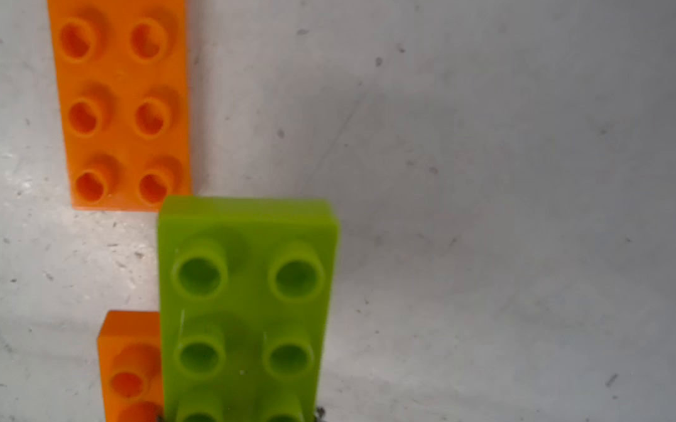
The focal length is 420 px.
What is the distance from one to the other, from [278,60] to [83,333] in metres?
0.10

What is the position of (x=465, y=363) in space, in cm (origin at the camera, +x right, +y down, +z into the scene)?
(3.9, 4.6, 15.0)

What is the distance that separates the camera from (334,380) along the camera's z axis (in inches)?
5.64

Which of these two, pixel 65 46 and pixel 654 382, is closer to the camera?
pixel 65 46

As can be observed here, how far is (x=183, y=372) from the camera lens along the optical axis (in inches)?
2.93

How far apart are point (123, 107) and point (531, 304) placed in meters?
0.13

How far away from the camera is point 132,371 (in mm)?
85

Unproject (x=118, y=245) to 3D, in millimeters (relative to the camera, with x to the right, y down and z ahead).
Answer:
(-65, 10, 115)

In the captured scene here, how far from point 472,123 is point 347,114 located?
1.32 inches

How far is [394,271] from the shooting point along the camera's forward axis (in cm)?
13.4

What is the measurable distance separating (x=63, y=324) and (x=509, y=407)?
0.491 feet

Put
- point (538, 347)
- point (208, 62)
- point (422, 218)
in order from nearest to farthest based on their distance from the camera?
point (208, 62), point (422, 218), point (538, 347)

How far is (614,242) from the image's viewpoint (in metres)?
0.14

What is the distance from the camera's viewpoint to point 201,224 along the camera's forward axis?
70 mm

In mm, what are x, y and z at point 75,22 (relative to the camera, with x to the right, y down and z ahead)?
(-59, -40, 85)

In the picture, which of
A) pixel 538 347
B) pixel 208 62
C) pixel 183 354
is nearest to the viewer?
pixel 183 354

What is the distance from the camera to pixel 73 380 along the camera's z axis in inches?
4.95

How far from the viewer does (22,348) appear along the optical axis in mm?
119

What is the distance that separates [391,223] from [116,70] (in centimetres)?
8.4

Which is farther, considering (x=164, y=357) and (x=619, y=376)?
(x=619, y=376)

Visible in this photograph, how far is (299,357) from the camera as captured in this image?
8.2 centimetres

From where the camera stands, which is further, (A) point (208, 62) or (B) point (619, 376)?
(B) point (619, 376)

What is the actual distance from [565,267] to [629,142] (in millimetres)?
36
